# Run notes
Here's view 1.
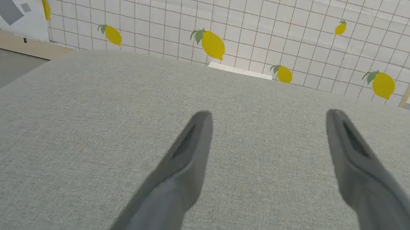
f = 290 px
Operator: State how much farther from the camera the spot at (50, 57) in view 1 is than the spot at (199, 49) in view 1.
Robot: 0.149 metres
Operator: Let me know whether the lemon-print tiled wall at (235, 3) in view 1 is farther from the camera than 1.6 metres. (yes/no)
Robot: no
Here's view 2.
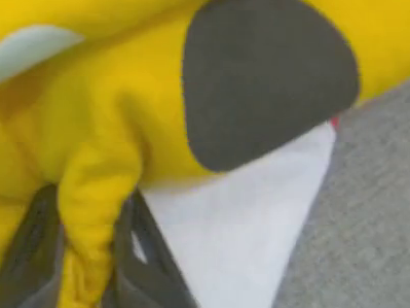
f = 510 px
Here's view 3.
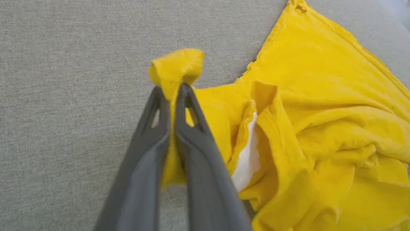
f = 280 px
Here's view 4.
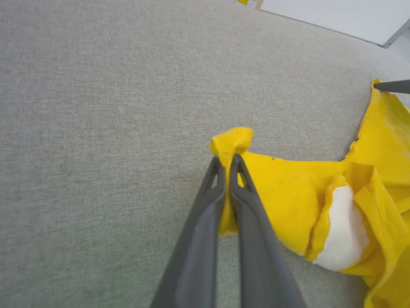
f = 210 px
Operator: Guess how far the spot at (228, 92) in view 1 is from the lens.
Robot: 0.398 metres
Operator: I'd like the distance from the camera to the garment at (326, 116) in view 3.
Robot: 0.266 metres
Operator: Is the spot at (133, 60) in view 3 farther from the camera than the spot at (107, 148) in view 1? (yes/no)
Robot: no
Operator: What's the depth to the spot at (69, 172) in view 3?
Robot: 0.178 metres
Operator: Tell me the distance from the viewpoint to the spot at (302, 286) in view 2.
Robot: 0.107 metres
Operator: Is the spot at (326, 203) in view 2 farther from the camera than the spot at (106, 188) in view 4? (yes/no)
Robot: no
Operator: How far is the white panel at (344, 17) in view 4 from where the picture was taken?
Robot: 1.085 metres
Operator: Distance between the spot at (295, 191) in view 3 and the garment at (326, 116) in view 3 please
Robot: 0.088 metres
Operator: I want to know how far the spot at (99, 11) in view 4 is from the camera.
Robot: 0.204 metres
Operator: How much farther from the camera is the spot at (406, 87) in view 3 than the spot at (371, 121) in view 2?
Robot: 0.308 metres
